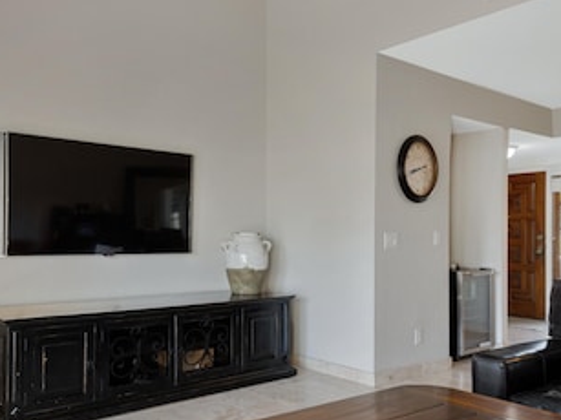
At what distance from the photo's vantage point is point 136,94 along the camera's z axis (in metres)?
4.06

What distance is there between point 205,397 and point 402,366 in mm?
1559

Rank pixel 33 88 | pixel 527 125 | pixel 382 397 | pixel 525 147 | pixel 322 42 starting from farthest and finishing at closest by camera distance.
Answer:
pixel 525 147 > pixel 527 125 > pixel 322 42 > pixel 33 88 > pixel 382 397

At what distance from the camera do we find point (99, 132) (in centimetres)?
381

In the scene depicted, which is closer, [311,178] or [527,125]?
[311,178]

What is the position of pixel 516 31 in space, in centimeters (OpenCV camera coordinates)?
(147, -113, 386)

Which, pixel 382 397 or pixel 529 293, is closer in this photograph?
pixel 382 397

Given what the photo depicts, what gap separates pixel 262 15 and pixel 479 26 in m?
1.96

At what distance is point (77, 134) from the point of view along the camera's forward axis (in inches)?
145

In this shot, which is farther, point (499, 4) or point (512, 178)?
point (512, 178)

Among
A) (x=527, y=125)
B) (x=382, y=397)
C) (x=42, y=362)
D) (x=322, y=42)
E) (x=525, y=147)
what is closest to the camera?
(x=382, y=397)

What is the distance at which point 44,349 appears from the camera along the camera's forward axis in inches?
113

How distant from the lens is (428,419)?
6.46ft

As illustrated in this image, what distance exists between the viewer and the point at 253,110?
4.87 meters

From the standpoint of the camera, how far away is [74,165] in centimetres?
358

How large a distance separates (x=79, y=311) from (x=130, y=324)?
0.33 m

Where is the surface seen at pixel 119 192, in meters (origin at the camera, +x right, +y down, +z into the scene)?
(-1.17, -0.12, 3.84)

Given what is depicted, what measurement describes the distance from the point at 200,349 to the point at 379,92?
88.7 inches

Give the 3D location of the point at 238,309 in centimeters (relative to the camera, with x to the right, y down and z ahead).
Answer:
(-32, 73, 397)

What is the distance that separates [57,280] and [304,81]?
2.55 meters

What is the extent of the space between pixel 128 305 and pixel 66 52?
1804 millimetres

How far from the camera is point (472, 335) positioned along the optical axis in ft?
16.8

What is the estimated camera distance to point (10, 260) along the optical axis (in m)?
3.31
